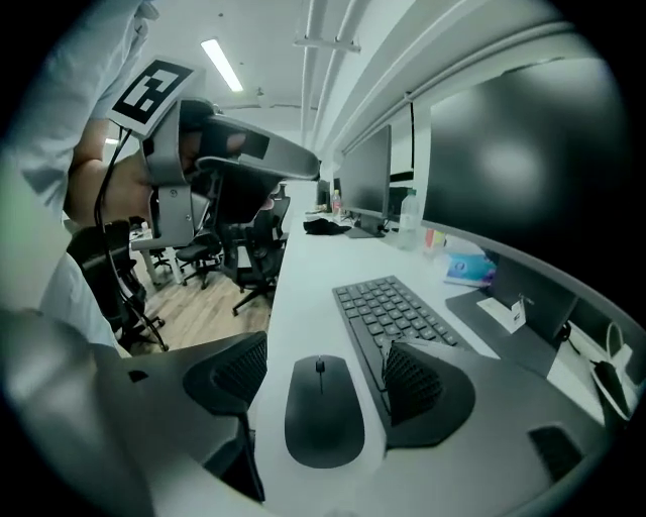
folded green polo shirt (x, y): Folded green polo shirt not visible.
